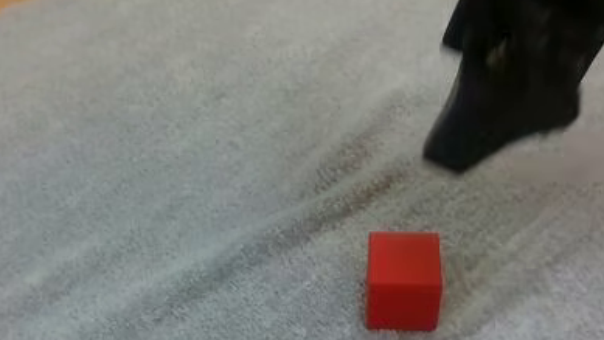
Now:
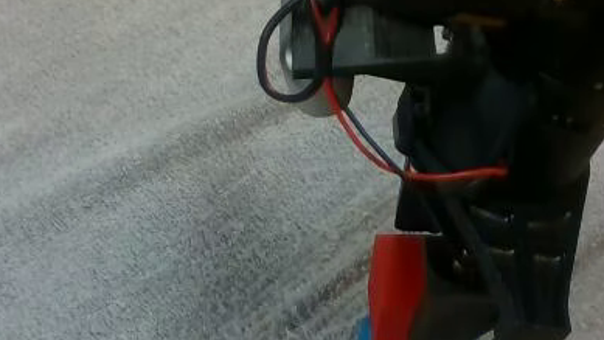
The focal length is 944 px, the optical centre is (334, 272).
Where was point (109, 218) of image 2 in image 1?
[179, 329]
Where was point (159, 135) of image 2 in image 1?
[223, 246]
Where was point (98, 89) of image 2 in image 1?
[165, 205]
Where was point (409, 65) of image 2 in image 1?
moved
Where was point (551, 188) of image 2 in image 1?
moved
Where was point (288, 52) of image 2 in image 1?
moved
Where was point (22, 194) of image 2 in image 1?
[97, 310]
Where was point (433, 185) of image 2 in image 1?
moved
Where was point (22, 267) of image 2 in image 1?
out of view
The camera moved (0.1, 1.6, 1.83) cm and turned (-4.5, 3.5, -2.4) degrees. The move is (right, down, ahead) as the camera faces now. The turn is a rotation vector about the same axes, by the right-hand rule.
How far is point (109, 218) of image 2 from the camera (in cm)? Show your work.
Same point in image 1: (179, 329)
Lens distortion: small
Without the rotation = (179, 329) rotated by (4.5, -3.5, 2.4) degrees = (119, 247)
Disparity in y = 247 - 218 = 29 px
Pixels from centre = 247 - 272 = -25 px
Depth = (focal length × move down - pixels from centre × move ahead) / disparity = (944 × 1.6 - (-25) × 1.83) / 29 = (1510.4 - (-45.75)) / 29 = 1556.15 / 29 = 53.7 cm
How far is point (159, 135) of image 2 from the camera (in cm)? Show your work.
Same point in image 1: (223, 246)
Lens distortion: small
Without the rotation = (223, 246) rotated by (4.5, -3.5, 2.4) degrees = (166, 165)
Disparity in y = 165 - 135 = 30 px
Pixels from centre = 165 - 272 = -107 px
Depth = (focal length × move down - pixels from centre × move ahead) / disparity = (944 × 1.6 - (-107) × 1.83) / 30 = (1510.4 - (-195.81)) / 30 = 1706.21 / 30 = 56.9 cm
